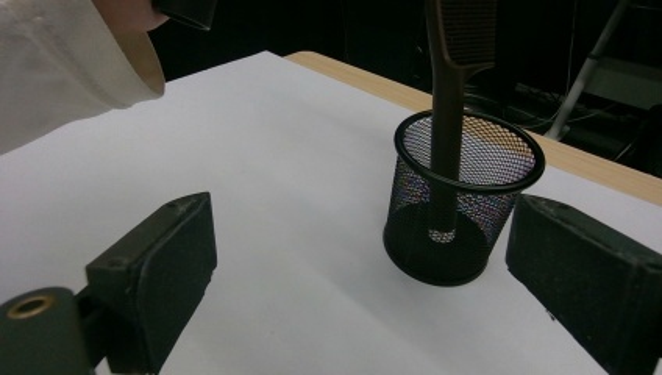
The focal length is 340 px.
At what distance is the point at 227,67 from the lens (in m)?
0.540

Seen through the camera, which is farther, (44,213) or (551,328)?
(44,213)

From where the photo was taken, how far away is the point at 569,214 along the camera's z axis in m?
0.076

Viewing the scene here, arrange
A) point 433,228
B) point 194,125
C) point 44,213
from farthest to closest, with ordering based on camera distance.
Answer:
1. point 194,125
2. point 44,213
3. point 433,228

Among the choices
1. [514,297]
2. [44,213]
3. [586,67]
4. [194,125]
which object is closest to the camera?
[514,297]

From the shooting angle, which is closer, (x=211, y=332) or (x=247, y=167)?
(x=211, y=332)

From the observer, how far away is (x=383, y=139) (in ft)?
1.282

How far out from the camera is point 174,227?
7.2cm

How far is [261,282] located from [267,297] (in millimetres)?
14

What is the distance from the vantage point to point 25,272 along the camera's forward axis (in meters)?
0.252

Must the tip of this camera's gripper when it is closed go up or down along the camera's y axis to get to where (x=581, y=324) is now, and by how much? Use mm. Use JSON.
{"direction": "down", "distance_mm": 22}

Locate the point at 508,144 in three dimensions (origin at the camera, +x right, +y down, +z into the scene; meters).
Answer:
(0.119, -0.028, 0.227)

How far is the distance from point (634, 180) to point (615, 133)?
160.6 cm

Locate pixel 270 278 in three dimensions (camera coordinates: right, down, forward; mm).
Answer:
(-44, 68, 250)

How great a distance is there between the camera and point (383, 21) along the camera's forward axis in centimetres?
152.4

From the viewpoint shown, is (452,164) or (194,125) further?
(194,125)

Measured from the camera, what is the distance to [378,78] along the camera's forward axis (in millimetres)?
558

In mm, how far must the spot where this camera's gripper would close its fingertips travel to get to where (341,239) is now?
171

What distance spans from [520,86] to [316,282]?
193.2 cm

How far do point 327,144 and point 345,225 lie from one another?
0.405ft

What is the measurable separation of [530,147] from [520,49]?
1.498 meters

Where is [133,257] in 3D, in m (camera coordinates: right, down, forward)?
(-0.035, 0.013, 0.060)

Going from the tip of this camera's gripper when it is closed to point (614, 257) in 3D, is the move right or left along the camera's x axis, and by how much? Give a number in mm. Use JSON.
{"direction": "right", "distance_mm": 44}

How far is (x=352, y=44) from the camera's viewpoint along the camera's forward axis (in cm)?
152.5

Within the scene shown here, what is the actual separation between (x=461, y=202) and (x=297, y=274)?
0.129m

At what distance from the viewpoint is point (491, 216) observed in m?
0.199

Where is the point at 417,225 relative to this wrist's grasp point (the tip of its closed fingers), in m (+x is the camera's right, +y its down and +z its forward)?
(0.048, 0.019, 0.109)
